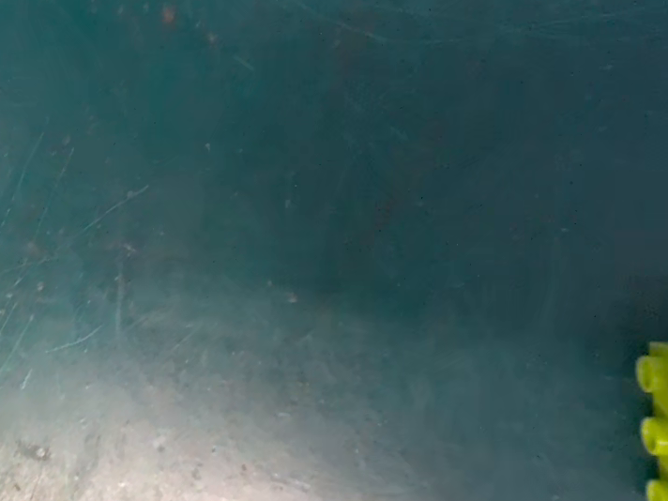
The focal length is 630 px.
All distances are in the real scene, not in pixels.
- est. distance the point at 112,187 to the point at 602,157: 15.9 centimeters
- direct distance the point at 252,93–the point at 460,494: 13.9 centimeters
- estimated depth of the point at 460,494: 22.4 centimeters
- estimated depth of the point at 112,187: 22.4 centimeters
- the point at 128,73 distance to camera: 22.6 centimeters
- the point at 190,492 to the point at 357,455 dist: 5.8 centimeters
- camera-to-point at 357,455 distance: 22.3 centimeters
